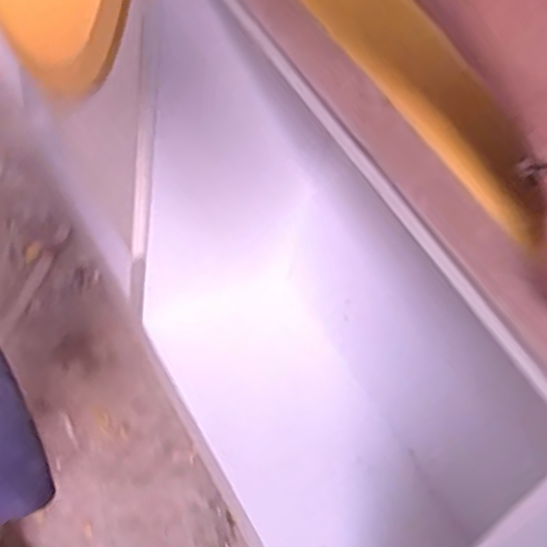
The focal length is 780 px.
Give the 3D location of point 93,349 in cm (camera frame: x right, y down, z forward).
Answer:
(-34.4, 14.5, 145.8)

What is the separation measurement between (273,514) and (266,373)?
0.269 meters

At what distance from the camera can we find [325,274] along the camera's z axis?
1.485 meters

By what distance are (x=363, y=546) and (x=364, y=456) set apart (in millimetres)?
168

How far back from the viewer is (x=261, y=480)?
1.268 meters

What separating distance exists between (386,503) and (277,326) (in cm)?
37.9

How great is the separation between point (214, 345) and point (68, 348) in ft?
0.945

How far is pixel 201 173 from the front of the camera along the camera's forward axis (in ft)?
4.937

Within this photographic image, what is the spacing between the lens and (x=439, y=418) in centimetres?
135.2

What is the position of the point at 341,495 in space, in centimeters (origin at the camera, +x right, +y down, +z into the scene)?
(11.3, 36.7, 127.3)

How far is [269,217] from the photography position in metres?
1.521

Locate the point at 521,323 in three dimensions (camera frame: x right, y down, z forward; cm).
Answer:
(16.8, 3.8, 56.3)

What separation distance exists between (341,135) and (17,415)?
0.390 metres

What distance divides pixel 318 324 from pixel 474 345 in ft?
0.912

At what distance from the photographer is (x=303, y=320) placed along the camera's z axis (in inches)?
58.35

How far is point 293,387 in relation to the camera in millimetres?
1398

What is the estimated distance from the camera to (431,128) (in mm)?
607

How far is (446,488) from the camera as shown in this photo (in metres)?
1.298
